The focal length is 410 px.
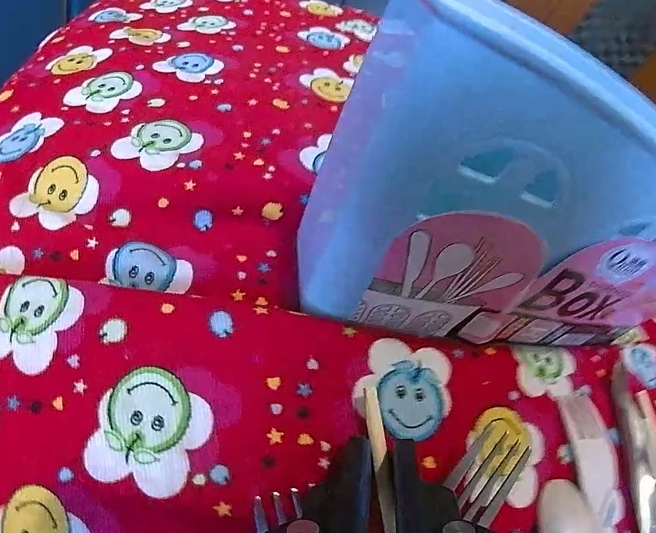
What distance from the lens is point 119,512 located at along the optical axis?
0.297ft

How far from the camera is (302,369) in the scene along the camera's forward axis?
132mm

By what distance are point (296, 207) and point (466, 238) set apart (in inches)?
3.52

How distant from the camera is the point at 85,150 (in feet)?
0.53

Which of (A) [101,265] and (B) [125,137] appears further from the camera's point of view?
(B) [125,137]

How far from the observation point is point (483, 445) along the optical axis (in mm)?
130

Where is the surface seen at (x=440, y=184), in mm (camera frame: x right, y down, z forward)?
(28, -21, 102)

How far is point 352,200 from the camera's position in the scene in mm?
117

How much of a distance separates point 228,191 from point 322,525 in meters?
0.14

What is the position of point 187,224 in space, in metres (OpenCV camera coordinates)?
(-0.060, -0.019, 0.170)

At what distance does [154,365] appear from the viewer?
0.392 feet

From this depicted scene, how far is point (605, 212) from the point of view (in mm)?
102

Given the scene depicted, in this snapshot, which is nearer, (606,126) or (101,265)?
(606,126)

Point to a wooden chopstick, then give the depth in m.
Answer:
(376,425), 0.123 m

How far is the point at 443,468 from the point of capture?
12.2 cm

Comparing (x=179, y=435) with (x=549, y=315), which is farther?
(x=549, y=315)

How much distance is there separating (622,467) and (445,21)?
190 millimetres

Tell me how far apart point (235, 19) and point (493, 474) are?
32.8cm
